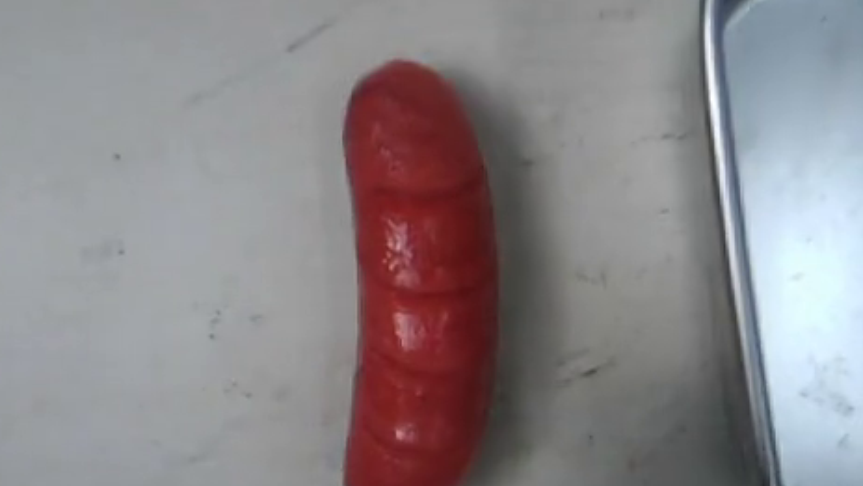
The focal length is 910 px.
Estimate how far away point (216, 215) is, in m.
0.199
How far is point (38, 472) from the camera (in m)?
0.206
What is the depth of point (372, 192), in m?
0.173
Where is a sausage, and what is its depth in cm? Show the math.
Position in the image: (413, 155)
Endpoints: (359, 297), (497, 297)
Size in the image = 497 - 359 = 138 px
True size ≈ 2.7 cm
Depth = focal length × true size / size in the image = 910 × 2.7 / 138 = 17.8 cm
